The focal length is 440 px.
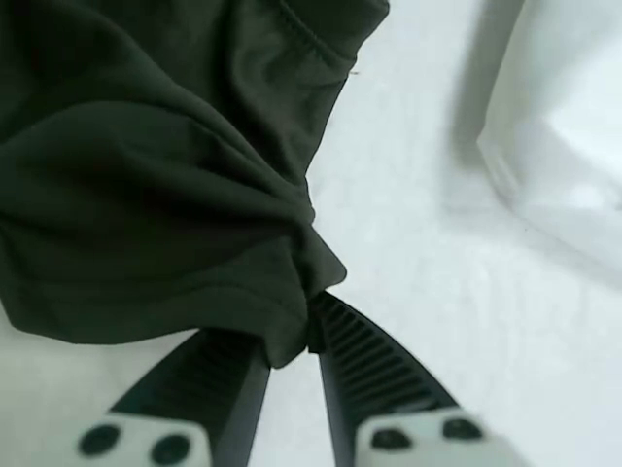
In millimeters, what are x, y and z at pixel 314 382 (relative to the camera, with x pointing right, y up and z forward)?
(-2, -51, 149)

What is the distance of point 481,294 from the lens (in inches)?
6.05

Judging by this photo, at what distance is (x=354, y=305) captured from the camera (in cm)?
15.0

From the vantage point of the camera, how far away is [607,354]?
15.8 cm

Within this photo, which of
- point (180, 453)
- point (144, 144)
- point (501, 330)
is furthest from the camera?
point (501, 330)

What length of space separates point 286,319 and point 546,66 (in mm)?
104

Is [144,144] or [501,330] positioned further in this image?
[501,330]

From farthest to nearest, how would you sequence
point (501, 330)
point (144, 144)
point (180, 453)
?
1. point (501, 330)
2. point (144, 144)
3. point (180, 453)

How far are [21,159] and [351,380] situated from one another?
0.110 m

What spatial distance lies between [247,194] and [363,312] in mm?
57

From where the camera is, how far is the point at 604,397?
0.159m

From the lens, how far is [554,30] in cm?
12.9

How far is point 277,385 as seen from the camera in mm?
148

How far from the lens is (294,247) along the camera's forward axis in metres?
0.129

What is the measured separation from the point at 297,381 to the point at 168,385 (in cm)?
6.7

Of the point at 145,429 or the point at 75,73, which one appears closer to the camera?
the point at 145,429

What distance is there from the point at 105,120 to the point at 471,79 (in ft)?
0.386

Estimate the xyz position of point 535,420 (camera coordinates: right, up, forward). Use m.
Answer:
(0.076, -0.066, 0.157)

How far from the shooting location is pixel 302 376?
149 mm

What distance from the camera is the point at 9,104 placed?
0.129m

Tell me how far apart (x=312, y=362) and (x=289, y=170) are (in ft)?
0.213

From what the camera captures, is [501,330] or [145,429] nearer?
[145,429]

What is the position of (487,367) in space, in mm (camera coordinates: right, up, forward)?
(58, -47, 154)
